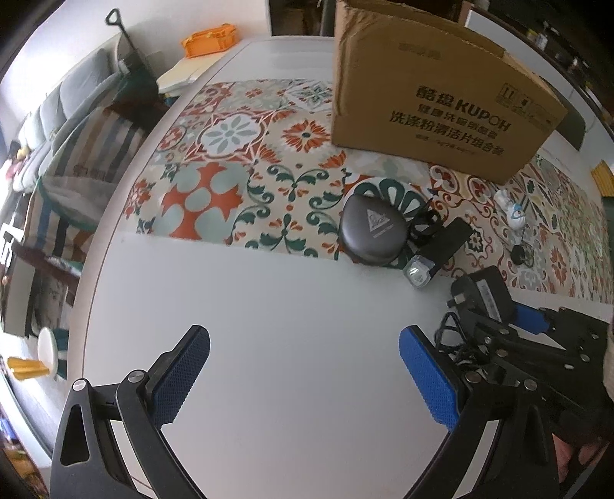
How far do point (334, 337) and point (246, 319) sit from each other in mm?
66

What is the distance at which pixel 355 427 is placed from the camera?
140 mm

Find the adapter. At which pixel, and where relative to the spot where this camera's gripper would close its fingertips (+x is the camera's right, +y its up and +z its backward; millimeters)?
(486, 292), offset (136, 11, -7)

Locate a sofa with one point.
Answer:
[58,115]

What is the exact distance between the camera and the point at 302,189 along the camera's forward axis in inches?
8.17

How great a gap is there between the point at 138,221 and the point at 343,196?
0.211m

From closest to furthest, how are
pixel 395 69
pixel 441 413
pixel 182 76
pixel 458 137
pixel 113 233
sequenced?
pixel 441 413 → pixel 395 69 → pixel 458 137 → pixel 113 233 → pixel 182 76

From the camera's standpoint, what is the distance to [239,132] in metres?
0.240

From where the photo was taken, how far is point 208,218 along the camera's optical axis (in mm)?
200

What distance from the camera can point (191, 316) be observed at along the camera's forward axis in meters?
0.170

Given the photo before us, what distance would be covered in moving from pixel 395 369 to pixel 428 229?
11.1 centimetres

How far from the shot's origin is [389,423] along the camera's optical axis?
5.49 inches

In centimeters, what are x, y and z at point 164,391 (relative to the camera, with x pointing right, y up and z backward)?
(-4.9, -4.6, -6.3)

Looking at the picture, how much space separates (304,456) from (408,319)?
0.135m

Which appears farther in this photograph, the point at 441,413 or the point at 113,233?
the point at 113,233

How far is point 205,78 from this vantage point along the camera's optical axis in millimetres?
308

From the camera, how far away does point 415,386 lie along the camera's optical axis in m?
0.149

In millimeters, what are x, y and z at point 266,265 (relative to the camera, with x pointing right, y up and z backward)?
(-30, -3, -184)
